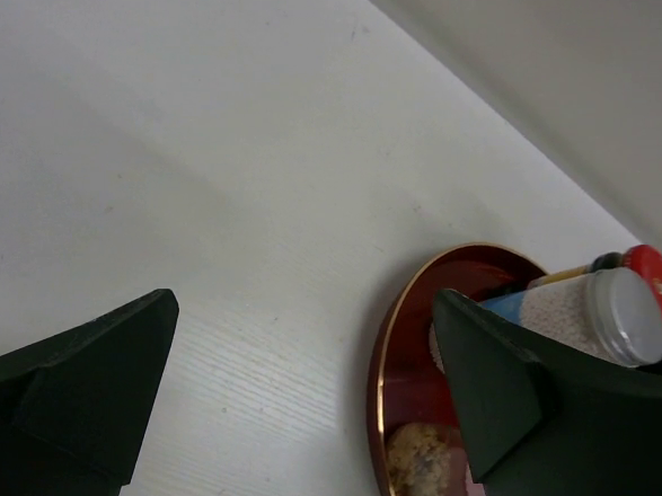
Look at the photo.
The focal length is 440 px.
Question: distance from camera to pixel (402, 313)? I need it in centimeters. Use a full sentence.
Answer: The distance between the lens and pixel (402, 313) is 36.2 cm.

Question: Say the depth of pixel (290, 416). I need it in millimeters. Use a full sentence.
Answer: Measured from the camera, pixel (290, 416) is 290 mm away.

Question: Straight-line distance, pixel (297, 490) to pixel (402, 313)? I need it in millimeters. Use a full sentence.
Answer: Pixel (297, 490) and pixel (402, 313) sit about 154 mm from each other.

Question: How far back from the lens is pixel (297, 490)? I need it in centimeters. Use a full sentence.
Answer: Pixel (297, 490) sits 27.7 cm from the camera.

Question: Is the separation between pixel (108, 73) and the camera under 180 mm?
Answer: No.

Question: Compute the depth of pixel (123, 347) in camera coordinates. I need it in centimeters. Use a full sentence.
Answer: From the viewpoint of this photo, pixel (123, 347) is 11.0 cm away.

